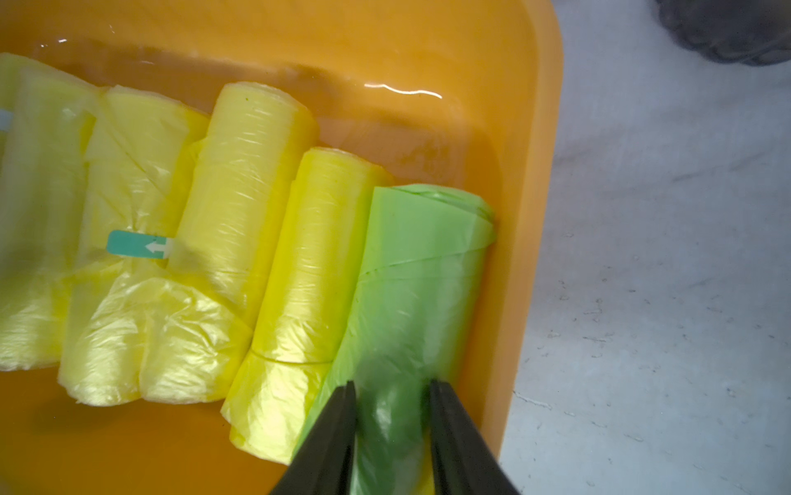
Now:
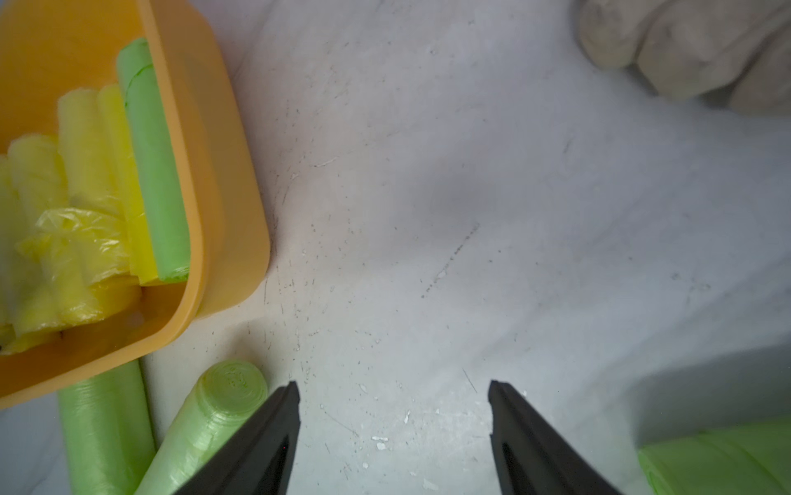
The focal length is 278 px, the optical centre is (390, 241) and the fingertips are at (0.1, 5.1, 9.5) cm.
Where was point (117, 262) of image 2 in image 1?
[210, 386]
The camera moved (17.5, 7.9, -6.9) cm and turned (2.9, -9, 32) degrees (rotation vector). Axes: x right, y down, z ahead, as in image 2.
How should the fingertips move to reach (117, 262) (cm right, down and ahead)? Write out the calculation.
In image 1: (210, 386)
Lens distortion: small
Corrected for the turn = (210, 386) rotated by (-2.9, 9, -32) degrees = (361, 455)
Parallax in x = 361 − 117 = 244 px
Pixels from centre = 361 − 390 = -29 px
Depth = (focal length × move right − pixels from centre × move ahead) / parallax = (278 × 17.5 − (-29) × (-6.9)) / 244 = (4865 − 200.1) / 244 = 4664.9 / 244 = 19.1 cm
Right of the camera = (x − centre x) × depth / focal length = (117 − 390) × 19.1 / 278 = -18.8 cm
Down from the camera = (y − centre y) × depth / focal length = (262 − 241) × 19.1 / 278 = 1.4 cm
From the fingertips = (right, down, depth) − fingertips = (-18.8, 1.4, 19.1) − (0.1, 5.1, 9.5) = (-18.9, -3.7, 9.6) cm
Between the fingers? no
